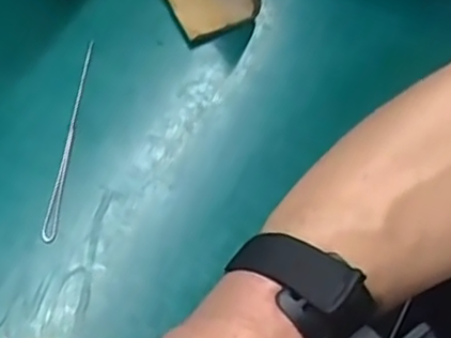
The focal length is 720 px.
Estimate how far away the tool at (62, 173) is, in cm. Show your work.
Edge pixels: (88, 45), (47, 244)
Actual span across the view ≈ 11.2 cm
Span in the image = √((88 − 47)² + (244 − 45)²) = 203 px
Depth = focal length × actual span / span in the image = 720 × 11.2 / 203 = 39.7 cm
